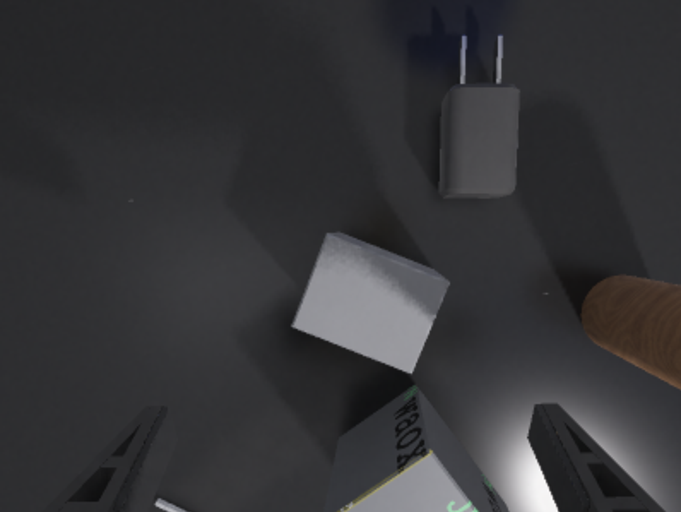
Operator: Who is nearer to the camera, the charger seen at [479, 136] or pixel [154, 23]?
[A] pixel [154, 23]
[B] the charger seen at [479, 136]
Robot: B
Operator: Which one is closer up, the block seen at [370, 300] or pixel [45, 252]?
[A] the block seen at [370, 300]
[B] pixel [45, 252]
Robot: A
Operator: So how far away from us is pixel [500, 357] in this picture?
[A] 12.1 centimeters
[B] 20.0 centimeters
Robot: B
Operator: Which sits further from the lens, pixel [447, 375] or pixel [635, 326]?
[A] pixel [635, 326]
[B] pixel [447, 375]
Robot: B
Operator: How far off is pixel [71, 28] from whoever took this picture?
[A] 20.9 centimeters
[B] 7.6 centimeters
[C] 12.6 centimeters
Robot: A
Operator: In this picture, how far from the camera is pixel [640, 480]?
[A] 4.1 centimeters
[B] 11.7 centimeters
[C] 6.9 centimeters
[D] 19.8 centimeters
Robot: D
